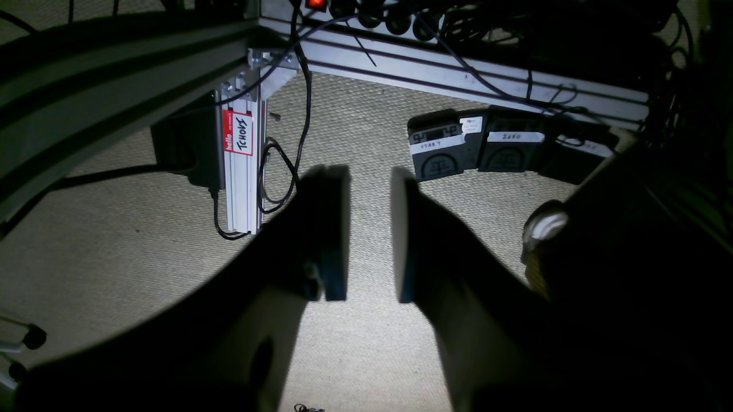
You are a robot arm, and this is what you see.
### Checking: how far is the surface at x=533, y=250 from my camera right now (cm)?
71.4 cm

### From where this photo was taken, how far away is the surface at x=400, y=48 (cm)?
46.7 cm

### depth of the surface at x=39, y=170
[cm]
16.0 cm

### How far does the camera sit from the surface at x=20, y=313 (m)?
0.896 m

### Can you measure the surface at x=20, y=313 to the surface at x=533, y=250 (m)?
1.419 m

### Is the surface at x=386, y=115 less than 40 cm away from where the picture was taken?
no

